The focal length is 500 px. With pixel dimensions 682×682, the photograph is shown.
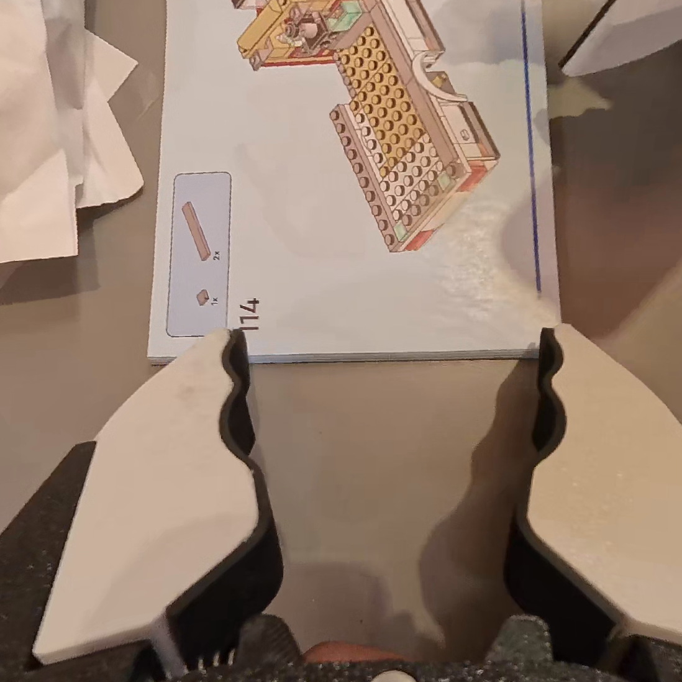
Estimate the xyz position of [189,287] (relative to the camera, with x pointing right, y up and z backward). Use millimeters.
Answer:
(-46, 16, -167)

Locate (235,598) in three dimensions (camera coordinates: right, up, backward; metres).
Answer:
(-0.014, -0.036, -0.070)

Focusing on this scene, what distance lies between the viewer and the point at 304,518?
0.488 feet

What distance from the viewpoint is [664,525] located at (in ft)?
0.22

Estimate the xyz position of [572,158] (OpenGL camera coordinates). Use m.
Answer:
(0.077, 0.059, -0.159)

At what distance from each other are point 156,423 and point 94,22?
0.17 meters

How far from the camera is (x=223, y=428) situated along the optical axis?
92mm

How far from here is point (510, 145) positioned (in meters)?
0.16

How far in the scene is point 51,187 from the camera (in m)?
0.16

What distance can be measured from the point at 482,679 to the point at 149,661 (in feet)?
0.13

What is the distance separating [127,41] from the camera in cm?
19.1

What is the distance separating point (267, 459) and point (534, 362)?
8.7 centimetres

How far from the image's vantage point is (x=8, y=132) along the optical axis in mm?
156

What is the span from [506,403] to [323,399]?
0.06 meters

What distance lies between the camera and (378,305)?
157 mm

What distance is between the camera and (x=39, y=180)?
160 millimetres
